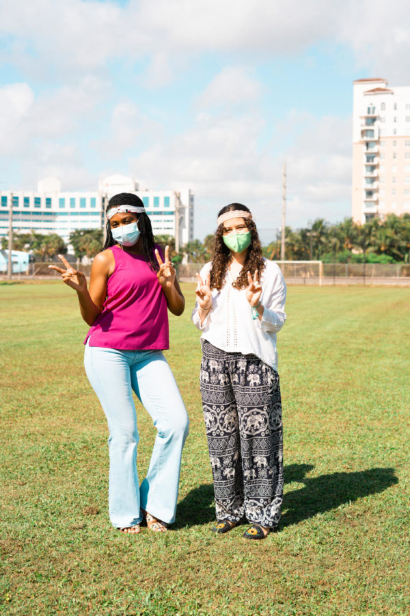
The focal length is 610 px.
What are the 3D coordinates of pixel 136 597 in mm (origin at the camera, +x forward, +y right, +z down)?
(3031, -343, 1447)

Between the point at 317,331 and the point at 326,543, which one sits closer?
the point at 326,543

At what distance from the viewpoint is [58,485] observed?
4.71 metres

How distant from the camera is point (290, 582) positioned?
318cm

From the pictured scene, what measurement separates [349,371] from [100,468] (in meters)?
5.90

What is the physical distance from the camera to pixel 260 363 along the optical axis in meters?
3.68

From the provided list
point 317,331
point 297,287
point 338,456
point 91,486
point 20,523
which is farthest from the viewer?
point 297,287

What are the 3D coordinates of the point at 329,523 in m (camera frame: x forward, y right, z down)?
(3.98, 0.82, 1.42)

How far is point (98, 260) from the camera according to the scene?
366 cm

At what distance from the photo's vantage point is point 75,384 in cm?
904

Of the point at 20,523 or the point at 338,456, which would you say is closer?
the point at 20,523

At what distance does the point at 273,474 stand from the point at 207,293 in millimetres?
1189

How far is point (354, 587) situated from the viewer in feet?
10.3

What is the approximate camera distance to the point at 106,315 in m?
3.71

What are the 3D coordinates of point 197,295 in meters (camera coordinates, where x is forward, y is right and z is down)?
(3.76, -0.05, -0.08)

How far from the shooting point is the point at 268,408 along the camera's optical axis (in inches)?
145

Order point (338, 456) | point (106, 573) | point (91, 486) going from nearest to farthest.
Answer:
point (106, 573) → point (91, 486) → point (338, 456)

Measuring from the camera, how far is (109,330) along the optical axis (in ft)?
12.0

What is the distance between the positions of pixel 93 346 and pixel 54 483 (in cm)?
163

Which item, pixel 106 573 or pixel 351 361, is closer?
pixel 106 573

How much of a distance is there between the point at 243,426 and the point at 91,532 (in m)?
1.18

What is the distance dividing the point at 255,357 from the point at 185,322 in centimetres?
1533

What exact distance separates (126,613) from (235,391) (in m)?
1.37
